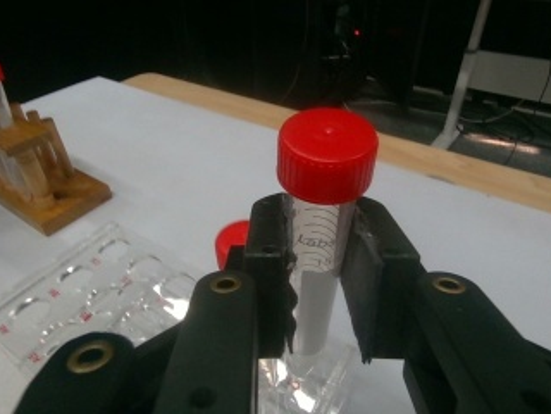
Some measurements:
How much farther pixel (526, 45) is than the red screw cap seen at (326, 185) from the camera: 1466 millimetres.
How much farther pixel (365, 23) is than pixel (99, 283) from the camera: 1777 millimetres.
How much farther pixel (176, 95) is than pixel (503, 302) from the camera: 349 millimetres.
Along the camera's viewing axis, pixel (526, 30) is 1506 millimetres out.
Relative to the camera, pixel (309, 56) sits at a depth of 1522 millimetres.
